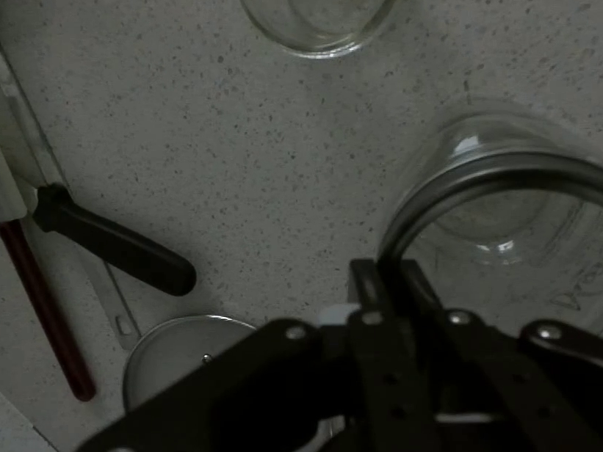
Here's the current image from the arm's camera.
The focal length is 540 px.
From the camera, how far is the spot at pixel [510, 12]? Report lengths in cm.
Approx. 29.4 centimeters
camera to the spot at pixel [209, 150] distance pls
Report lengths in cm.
Approx. 35.9 centimeters
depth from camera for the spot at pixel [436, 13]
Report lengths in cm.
Approx. 30.3 centimeters
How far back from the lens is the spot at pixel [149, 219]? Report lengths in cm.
Approx. 38.6 centimeters
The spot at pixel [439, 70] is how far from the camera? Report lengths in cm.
Approx. 31.1 centimeters
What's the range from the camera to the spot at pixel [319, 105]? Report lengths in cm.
Approx. 33.3 centimeters
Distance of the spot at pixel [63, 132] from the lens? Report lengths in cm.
Approx. 38.3 centimeters
